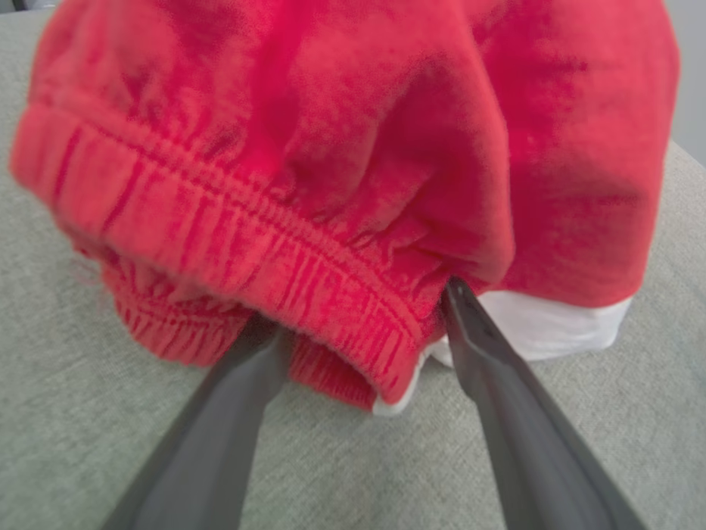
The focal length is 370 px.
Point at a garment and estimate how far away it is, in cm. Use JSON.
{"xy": [296, 157], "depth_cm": 6.4}
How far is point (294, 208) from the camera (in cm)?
6.9
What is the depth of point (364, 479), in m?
0.10
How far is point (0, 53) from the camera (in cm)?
15.6
